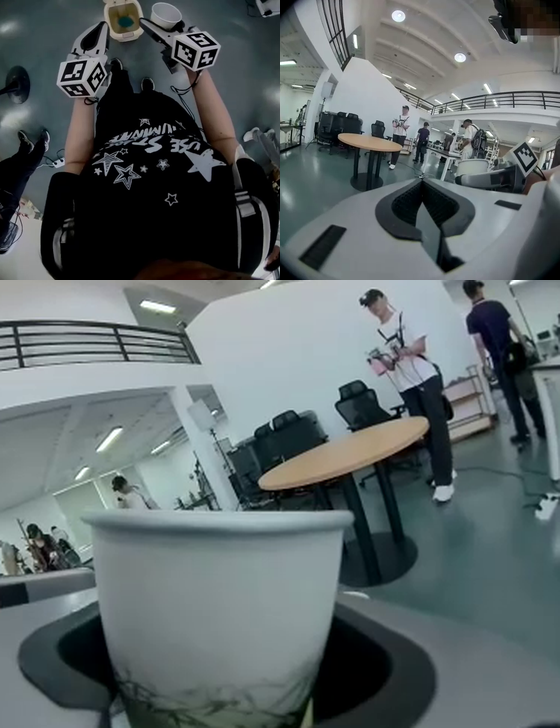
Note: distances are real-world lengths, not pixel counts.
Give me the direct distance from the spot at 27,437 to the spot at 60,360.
1.38 m or so.

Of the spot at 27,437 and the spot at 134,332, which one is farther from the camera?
The spot at 134,332 is deeper.

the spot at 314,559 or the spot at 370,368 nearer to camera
The spot at 314,559 is closer to the camera.

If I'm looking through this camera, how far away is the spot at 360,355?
The spot at 360,355 sits about 2.60 m away.

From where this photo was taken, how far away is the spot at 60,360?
Depth: 1.62 m.

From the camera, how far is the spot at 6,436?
Approximately 1.60 m.

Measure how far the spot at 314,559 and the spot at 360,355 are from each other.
Somewhere around 3.31 m.

